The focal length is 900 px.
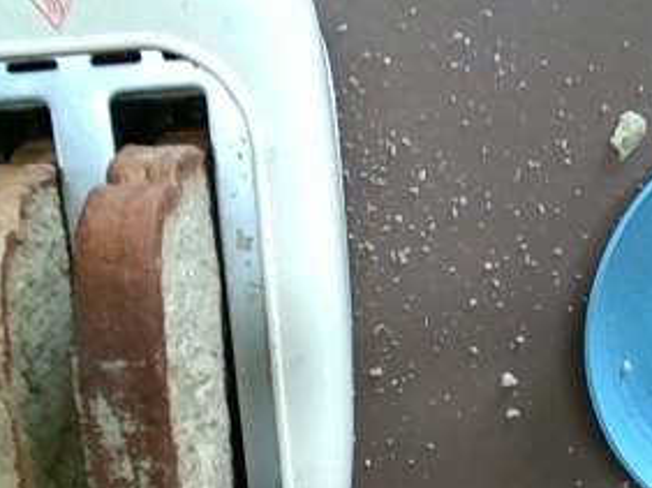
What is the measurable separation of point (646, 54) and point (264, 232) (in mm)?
235

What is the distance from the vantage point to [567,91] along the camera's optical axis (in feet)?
1.312

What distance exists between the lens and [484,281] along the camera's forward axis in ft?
1.334

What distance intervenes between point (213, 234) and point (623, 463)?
0.238 metres

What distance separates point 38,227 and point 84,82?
0.044 metres

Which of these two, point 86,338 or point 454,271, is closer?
point 86,338

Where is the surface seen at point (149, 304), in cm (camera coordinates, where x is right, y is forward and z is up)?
(-3.4, 17.4, -1.2)

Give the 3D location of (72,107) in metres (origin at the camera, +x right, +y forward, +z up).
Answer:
(-0.066, 0.243, 0.035)

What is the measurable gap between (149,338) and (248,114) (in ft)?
0.279

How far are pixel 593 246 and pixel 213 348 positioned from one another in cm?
23.2

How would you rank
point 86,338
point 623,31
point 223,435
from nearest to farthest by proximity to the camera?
point 86,338, point 223,435, point 623,31

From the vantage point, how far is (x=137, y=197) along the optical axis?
18.7cm

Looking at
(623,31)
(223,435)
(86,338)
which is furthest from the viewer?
(623,31)

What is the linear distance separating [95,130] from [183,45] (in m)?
0.033

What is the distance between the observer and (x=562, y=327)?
409 mm

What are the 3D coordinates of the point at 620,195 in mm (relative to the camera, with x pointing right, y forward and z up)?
(132, 403, 21)

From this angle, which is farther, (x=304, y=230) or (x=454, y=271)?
(x=454, y=271)

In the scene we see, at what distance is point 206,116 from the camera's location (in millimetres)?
252

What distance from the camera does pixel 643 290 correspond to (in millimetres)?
402

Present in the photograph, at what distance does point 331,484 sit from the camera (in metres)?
0.255

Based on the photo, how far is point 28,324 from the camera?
0.649 ft

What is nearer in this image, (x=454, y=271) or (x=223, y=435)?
(x=223, y=435)

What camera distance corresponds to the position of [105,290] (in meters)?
0.174
